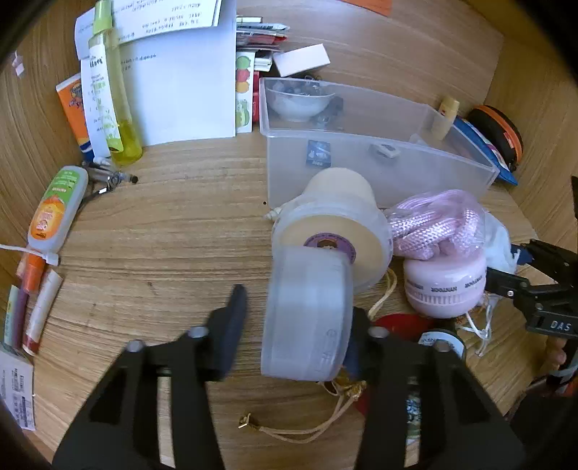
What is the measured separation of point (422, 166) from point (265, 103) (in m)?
0.139

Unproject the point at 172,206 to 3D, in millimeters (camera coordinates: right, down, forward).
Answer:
(-103, -24, 175)

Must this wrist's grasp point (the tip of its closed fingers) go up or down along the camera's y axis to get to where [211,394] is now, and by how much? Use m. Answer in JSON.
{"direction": "down", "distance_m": 0.055}

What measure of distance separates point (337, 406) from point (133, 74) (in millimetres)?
358

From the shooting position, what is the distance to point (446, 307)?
0.334ft

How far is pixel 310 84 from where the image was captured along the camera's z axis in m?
0.227

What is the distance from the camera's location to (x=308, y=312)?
2.94 inches

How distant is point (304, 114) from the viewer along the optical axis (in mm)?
268

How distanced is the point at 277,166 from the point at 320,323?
106 millimetres

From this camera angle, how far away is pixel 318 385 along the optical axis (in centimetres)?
10.5

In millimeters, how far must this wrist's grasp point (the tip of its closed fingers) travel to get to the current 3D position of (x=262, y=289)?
20

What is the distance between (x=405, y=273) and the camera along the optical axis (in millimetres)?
128

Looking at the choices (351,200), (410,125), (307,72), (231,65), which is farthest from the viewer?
(410,125)

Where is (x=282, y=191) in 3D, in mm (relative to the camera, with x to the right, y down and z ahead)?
(-5, -32, 164)

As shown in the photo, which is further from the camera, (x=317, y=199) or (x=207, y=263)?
(x=207, y=263)

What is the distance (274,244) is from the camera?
0.119 metres

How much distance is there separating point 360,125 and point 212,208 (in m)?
0.237

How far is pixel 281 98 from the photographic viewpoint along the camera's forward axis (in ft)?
0.799

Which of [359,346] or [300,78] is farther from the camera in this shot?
[300,78]

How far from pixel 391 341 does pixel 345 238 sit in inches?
2.05

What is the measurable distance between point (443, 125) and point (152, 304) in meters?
0.381

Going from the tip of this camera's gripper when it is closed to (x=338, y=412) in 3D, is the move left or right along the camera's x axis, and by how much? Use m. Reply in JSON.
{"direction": "right", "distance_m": 0.027}

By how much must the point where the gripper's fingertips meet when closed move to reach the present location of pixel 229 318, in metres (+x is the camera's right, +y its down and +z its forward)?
(-0.024, 0.000, -0.047)

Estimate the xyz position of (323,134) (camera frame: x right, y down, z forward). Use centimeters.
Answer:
(2.2, -6.2, 12.8)

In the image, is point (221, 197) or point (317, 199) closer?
point (317, 199)

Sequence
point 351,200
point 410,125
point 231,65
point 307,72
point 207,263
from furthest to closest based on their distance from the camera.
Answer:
point 410,125
point 307,72
point 231,65
point 207,263
point 351,200

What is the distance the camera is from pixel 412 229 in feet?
0.377
